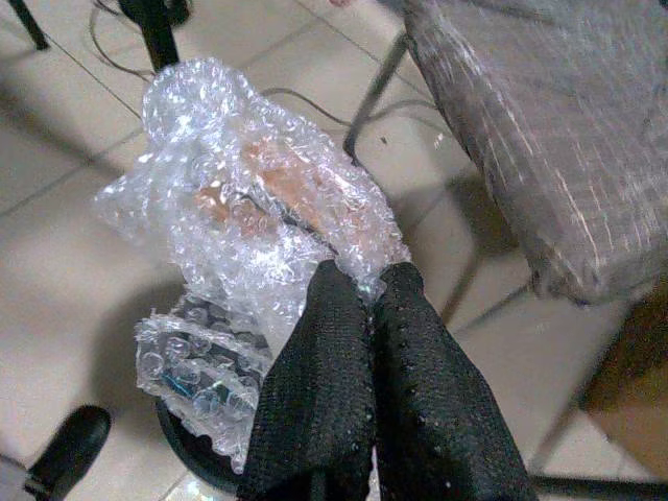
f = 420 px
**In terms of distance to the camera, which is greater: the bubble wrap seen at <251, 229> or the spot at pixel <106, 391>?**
Of the bubble wrap seen at <251, 229> and the spot at pixel <106, 391>, the one with the larger depth is the spot at pixel <106, 391>.

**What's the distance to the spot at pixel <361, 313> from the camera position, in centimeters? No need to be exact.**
From the lens, the spot at pixel <361, 313> is about 7 centimeters away.

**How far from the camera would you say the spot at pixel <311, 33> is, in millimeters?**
The spot at pixel <311, 33> is at a depth of 1038 millimeters.

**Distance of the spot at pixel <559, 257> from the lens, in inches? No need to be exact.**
The distance from the camera to the spot at pixel <559, 257> is 15 inches.

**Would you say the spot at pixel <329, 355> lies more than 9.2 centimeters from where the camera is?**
no

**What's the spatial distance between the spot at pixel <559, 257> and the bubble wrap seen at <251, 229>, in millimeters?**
Straight-line distance, the spot at pixel <559, 257> to the bubble wrap seen at <251, 229>: 359 millimeters.

